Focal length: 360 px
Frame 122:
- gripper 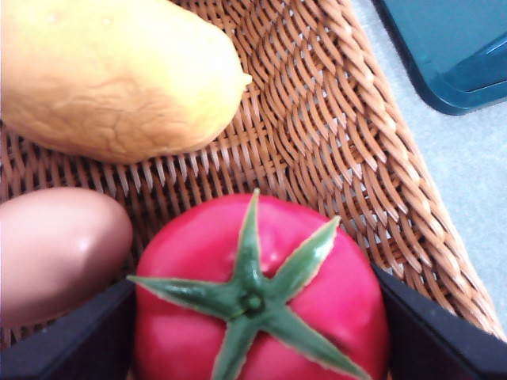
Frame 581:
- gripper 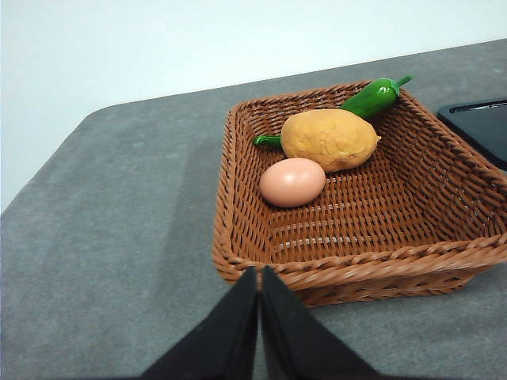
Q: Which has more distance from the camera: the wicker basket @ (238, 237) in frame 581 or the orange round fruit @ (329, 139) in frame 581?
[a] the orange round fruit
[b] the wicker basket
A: a
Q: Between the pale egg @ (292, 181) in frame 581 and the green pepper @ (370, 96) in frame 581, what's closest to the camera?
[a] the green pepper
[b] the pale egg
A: b
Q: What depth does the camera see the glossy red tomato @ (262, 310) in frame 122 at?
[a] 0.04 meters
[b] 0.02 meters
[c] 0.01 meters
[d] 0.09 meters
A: d
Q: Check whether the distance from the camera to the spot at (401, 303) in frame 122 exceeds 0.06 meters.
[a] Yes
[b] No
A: a
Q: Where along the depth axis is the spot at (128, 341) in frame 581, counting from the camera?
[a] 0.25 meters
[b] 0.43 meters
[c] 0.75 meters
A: a
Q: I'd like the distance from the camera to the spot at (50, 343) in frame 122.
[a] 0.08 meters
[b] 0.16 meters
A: a
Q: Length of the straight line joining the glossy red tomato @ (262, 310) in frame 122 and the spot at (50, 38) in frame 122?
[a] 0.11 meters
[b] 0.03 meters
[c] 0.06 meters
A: a
